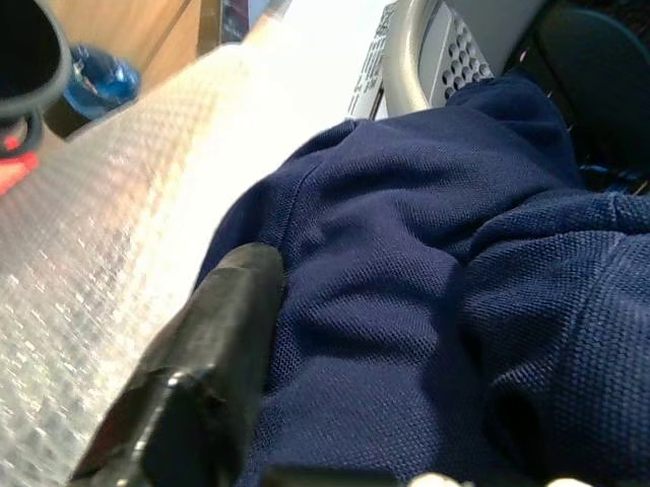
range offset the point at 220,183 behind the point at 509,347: 11.7 cm
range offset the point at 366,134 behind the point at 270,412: 5.0 cm
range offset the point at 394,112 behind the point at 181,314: 11.6 cm
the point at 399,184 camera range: 11.0 cm
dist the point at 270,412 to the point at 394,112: 14.7 cm
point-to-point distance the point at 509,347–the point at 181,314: 5.5 cm
